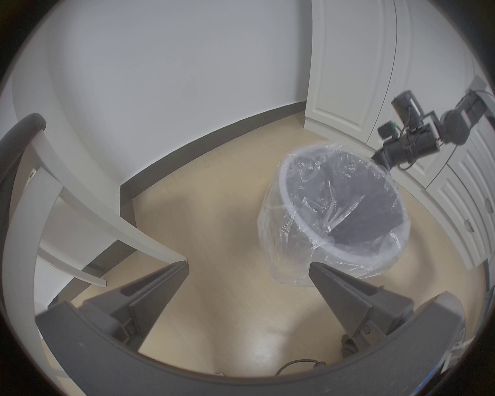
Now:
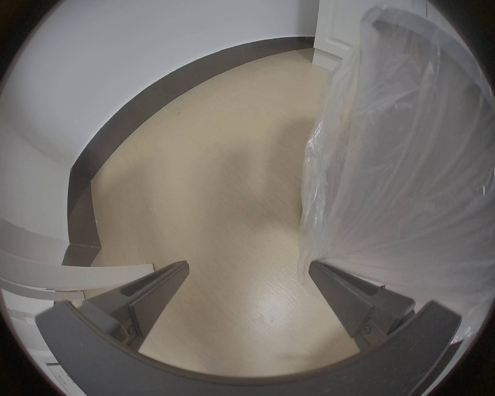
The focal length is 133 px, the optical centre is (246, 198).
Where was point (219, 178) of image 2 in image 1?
[234, 212]
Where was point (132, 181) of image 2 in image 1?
[174, 206]
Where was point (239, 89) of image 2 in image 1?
[249, 153]
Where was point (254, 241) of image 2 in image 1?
[251, 247]
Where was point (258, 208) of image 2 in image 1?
[255, 229]
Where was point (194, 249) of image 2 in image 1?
[216, 250]
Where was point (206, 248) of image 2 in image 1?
[223, 249]
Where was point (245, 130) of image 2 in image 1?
[251, 184]
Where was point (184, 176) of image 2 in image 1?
[213, 208]
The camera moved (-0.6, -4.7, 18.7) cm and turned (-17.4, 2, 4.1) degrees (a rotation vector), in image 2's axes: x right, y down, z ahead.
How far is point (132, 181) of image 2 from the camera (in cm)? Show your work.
Same point in image 1: (174, 206)
Lens distortion: too large to triangulate
Depth by eye ~ 27.6 cm
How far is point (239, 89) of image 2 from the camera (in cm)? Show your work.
Same point in image 1: (249, 153)
Lens distortion: too large to triangulate
Depth by eye ~ 35.9 cm
